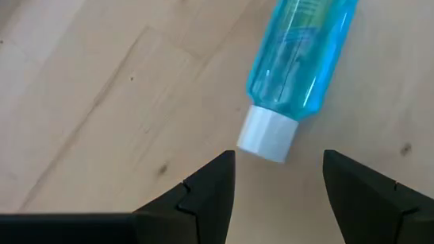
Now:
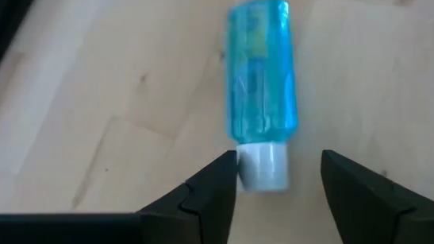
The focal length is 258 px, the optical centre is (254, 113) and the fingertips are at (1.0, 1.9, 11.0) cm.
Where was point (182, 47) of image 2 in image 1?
out of view
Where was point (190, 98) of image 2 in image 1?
[230, 29]
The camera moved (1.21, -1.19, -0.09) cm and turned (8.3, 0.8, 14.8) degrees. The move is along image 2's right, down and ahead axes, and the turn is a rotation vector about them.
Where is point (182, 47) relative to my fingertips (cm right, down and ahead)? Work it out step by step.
In image 1: out of view, so can't triangulate
Depth ~ 14.9 cm
Right of the camera = (x - centre x) * depth / focal length = (182 - 254) * 14.9 / 258 = -4.2 cm
Down from the camera = (y - centre y) * depth / focal length = (47 - 113) * 14.9 / 258 = -3.8 cm
Offset = (right, down, depth) - fingertips = (-4.2, -3.8, 14.9) - (1.0, 1.9, 11.0) = (-5.2, -5.7, 3.9) cm
Between the fingers? no
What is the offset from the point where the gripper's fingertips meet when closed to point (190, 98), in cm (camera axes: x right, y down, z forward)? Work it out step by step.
In image 1: (230, 29)
Lens distortion: small
Without the rotation = (230, 29) rotated by (-8.3, -0.8, -14.8) degrees = (212, 77)
Shift in x = 212 - 190 = 22 px
Pixels from centre = 212 - 254 = -42 px
Depth = (focal length * move right - pixels from centre * move ahead) / shift = (258 * 1.21 - (-42) * (-0.09)) / 22 = (312.18 - 3.78) / 22 = 308.4 / 22 = 14.0 cm
Right of the camera = (x - centre x) * depth / focal length = (190 - 254) * 14.0 / 258 = -3.5 cm
Down from the camera = (y - centre y) * depth / focal length = (98 - 113) * 14.0 / 258 = -0.8 cm
Offset = (right, down, depth) - fingertips = (-3.5, -0.8, 14.0) - (1.0, 1.9, 11.0) = (-4.5, -2.7, 3.0) cm
Between the fingers? no
